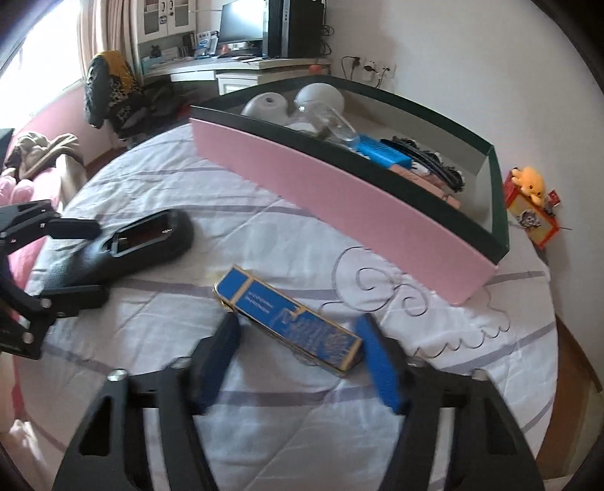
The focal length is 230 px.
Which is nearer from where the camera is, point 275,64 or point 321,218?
point 321,218

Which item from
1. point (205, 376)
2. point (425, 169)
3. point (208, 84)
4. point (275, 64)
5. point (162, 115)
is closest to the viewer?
point (205, 376)

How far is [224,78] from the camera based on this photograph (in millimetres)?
806

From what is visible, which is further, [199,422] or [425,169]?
[425,169]

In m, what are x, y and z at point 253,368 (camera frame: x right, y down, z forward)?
(-0.021, 0.053, 0.102)

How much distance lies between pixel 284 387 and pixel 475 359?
0.379 feet

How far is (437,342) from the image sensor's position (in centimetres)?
11.0

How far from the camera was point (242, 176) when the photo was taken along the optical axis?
0.188 meters

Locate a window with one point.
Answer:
(41, 49)

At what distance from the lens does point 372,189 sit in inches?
4.70

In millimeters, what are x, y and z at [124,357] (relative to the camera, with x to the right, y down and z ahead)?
(-96, 55, 95)

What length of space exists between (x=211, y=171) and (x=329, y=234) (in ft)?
0.409

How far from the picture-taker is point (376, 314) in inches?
4.78

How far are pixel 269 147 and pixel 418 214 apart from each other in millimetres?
106

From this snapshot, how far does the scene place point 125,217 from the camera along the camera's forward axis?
0.155m

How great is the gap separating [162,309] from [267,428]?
8.6 cm

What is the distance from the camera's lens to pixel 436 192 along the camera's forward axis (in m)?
0.117

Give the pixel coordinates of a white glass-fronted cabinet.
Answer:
(165, 14)

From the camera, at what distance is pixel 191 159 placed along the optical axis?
8.11 inches
